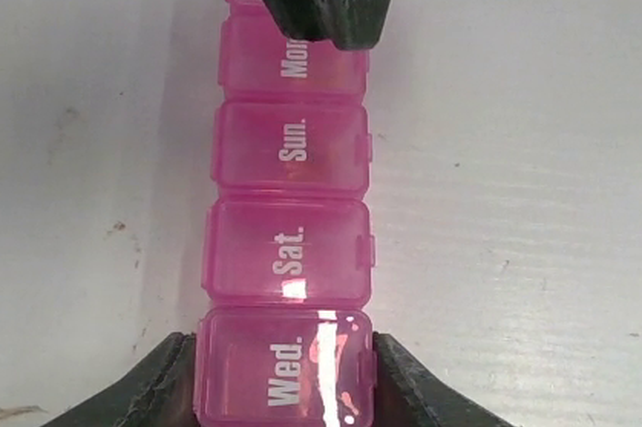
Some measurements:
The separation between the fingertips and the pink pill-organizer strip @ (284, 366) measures 0.7 inches.
